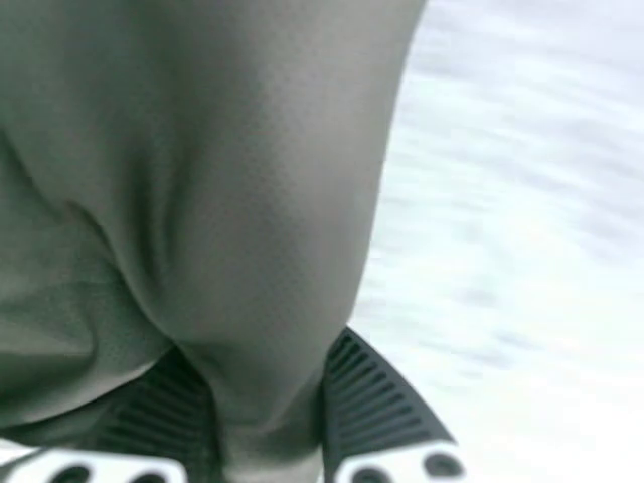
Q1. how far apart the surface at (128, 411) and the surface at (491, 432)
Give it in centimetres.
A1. Going straight from the surface at (128, 411) to the surface at (491, 432) covers 11.9 centimetres.

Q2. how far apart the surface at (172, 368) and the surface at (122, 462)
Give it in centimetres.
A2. Going straight from the surface at (172, 368) to the surface at (122, 462) covers 2.7 centimetres.

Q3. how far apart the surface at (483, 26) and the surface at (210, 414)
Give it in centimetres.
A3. Going straight from the surface at (483, 26) to the surface at (210, 414) covers 11.3 centimetres.

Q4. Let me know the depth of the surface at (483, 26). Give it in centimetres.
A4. From the lens, the surface at (483, 26) is about 11.7 centimetres away.

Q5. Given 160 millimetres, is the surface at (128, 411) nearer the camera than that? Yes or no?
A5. Yes

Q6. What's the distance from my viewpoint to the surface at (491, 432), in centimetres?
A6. The camera sees the surface at (491, 432) at a depth of 15.2 centimetres.

